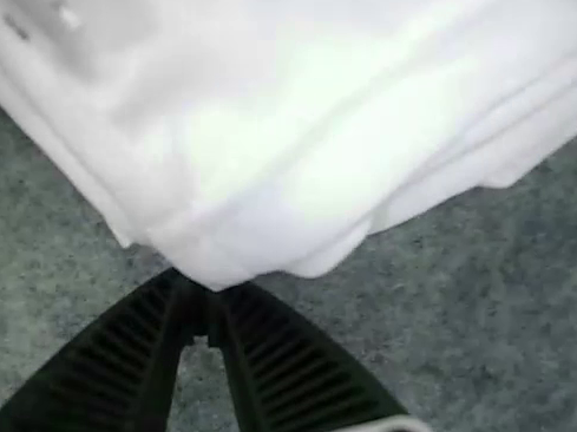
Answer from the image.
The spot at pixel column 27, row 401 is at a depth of 0.084 m.
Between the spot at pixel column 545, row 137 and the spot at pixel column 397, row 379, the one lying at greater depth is the spot at pixel column 397, row 379.
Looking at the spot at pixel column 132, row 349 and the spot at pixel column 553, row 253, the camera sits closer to the spot at pixel column 132, row 349.
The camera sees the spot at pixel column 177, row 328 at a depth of 0.113 m.
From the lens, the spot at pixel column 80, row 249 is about 0.130 m away.
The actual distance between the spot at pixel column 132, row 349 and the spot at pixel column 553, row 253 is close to 0.102 m.
